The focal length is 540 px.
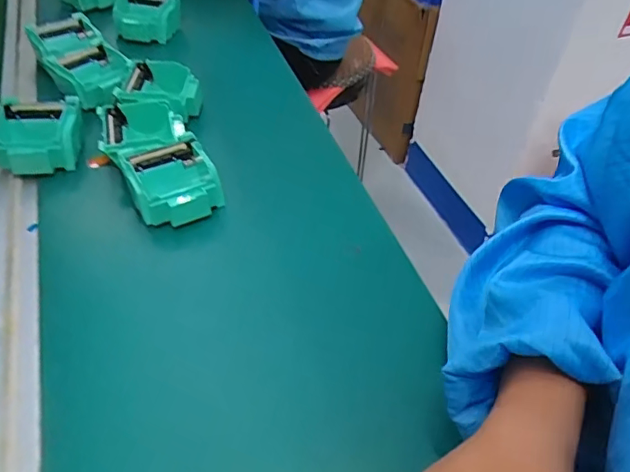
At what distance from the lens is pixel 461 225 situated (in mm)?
1371

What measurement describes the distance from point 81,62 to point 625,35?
0.953m

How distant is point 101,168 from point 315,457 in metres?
0.471

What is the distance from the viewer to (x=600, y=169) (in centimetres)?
32.4

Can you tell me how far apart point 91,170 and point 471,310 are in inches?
14.68

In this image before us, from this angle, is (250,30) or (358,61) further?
(358,61)

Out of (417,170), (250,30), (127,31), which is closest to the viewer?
(127,31)

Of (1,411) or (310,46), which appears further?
(310,46)

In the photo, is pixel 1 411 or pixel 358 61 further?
pixel 358 61

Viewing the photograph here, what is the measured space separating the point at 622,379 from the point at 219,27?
80.2 cm

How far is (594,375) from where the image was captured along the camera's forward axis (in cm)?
26.7

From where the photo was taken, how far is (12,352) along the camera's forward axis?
38.1 cm

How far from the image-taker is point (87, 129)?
554 millimetres

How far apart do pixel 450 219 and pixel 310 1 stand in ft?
2.320

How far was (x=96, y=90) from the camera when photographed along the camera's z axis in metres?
0.565

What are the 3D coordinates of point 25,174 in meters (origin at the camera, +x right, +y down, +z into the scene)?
(-0.275, -0.058, 0.506)

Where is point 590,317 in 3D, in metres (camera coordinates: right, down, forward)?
(0.149, 0.044, 0.292)

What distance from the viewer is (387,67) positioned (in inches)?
49.29

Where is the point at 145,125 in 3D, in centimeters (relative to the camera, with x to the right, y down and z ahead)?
(-17.6, -11.5, 55.6)

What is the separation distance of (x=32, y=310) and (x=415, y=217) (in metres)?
1.285

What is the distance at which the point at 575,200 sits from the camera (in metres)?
0.351

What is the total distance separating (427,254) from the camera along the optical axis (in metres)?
1.561

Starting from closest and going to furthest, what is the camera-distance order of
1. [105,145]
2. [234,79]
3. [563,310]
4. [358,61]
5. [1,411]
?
[563,310] → [1,411] → [105,145] → [234,79] → [358,61]
